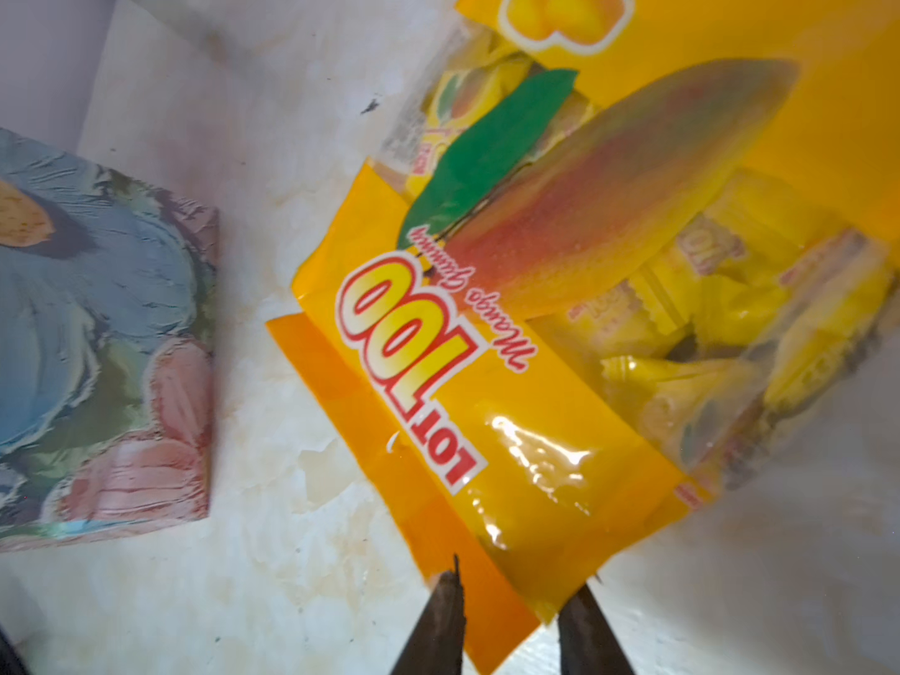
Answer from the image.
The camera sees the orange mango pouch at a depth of 100 mm.
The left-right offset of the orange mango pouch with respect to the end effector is 38 mm right.
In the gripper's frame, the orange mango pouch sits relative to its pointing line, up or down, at 73 mm up.
